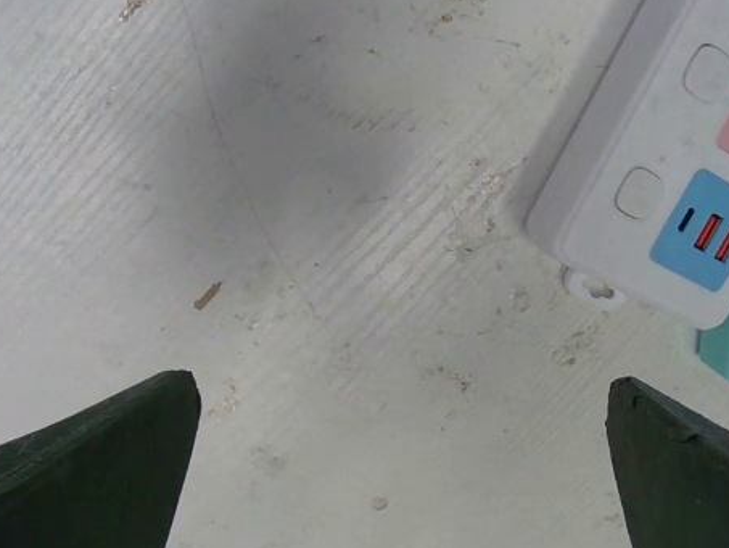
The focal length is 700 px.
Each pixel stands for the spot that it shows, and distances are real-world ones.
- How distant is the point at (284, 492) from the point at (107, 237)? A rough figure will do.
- Approximately 12 centimeters.
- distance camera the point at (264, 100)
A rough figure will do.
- Approximately 22 centimeters.
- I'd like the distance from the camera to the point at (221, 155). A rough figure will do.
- Approximately 23 centimeters.
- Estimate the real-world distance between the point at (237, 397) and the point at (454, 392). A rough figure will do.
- Approximately 8 centimeters.
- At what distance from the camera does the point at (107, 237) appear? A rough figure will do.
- Approximately 23 centimeters.
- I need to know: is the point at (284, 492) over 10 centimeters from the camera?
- Yes.
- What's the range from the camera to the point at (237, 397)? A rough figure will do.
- Approximately 25 centimeters.
